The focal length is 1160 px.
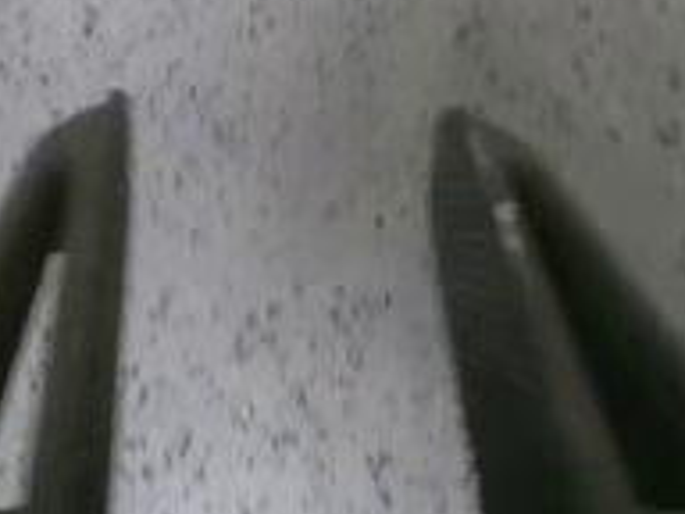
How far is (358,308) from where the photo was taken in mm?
263

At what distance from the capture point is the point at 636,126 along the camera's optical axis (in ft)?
0.871

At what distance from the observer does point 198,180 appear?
266 mm

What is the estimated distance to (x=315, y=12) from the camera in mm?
268

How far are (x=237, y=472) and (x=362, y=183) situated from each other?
0.232ft

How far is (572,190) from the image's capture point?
26.5 centimetres

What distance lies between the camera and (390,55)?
0.267 m

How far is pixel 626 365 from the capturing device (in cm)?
9.4

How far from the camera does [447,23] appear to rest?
0.879 ft

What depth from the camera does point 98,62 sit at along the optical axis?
26.8cm

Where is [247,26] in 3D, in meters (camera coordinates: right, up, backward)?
(-0.023, 0.054, -0.269)

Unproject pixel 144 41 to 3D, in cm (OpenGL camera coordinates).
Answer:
(-4.7, 5.1, -26.9)

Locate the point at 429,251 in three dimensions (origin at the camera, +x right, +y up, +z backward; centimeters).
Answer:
(1.9, 0.1, -26.4)

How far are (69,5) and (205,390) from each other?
0.097m
